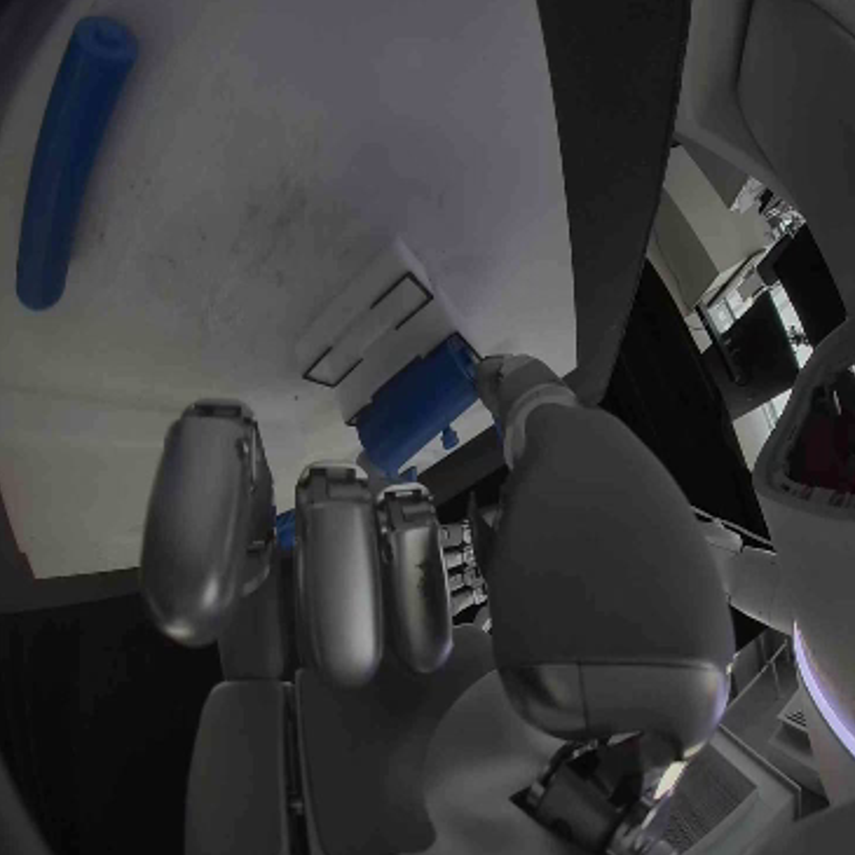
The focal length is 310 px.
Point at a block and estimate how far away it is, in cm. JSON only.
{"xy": [418, 406], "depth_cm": 13.3}
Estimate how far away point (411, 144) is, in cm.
7.2
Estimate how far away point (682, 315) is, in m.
1.193
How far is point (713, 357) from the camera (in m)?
1.169
